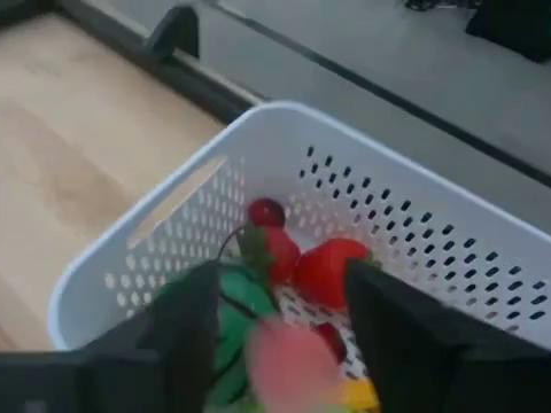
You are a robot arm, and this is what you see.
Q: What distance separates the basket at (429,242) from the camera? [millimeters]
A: Looks like 205 mm.
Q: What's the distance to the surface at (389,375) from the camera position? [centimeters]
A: Approximately 8.1 cm.
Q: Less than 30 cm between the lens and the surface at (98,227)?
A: Yes.
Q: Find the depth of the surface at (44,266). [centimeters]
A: 20.6 cm from the camera.
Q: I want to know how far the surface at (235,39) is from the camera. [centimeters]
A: It's 190.5 cm away.
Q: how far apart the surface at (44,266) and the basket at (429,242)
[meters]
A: ~0.217 m
